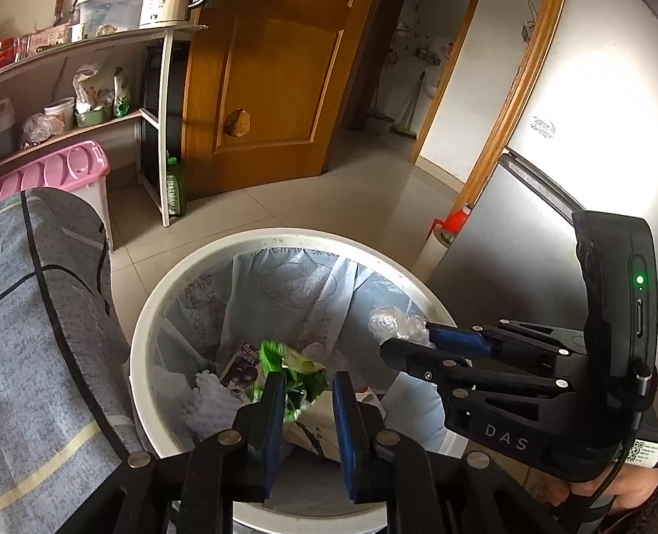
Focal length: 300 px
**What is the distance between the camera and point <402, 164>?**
2.287 m

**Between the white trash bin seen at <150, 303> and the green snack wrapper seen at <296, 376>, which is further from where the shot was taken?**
the white trash bin

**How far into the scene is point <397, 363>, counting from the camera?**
0.166 m

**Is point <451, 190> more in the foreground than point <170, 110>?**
no

